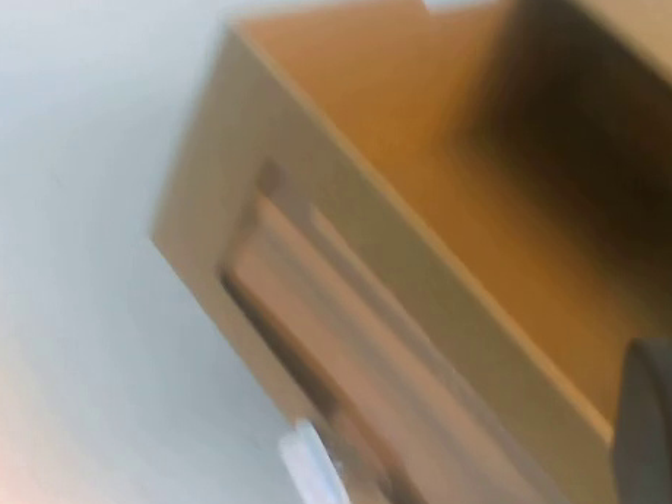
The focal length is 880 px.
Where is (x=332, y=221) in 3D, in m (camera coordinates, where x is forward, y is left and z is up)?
(0.299, 0.001, 0.010)

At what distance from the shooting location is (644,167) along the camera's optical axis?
0.554 metres

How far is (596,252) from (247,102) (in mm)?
258

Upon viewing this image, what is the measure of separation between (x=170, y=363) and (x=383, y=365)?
0.234 m

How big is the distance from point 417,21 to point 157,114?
303mm

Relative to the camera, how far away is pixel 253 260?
1.142ft

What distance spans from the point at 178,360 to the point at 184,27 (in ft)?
1.048

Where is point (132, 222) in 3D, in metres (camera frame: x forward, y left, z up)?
(0.573, 0.132, 0.019)

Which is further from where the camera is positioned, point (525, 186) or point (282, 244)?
point (525, 186)

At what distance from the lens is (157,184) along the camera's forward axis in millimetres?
603

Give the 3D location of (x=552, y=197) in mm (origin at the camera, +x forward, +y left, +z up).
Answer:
(510, -126, 31)

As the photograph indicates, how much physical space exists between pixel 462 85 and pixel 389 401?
0.209m

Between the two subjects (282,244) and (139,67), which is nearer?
(282,244)

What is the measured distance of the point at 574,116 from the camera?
0.573 metres

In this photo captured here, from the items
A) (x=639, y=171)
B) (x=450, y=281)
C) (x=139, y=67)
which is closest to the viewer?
(x=450, y=281)

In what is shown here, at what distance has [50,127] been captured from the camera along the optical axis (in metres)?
0.591

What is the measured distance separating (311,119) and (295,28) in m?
0.063

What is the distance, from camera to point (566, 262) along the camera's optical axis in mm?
477

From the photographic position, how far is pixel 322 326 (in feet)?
1.096

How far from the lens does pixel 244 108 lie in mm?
315

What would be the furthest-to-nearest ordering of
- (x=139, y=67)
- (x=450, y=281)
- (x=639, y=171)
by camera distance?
(x=139, y=67), (x=639, y=171), (x=450, y=281)

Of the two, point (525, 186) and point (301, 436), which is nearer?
point (301, 436)

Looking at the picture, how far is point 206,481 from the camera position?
1.576ft
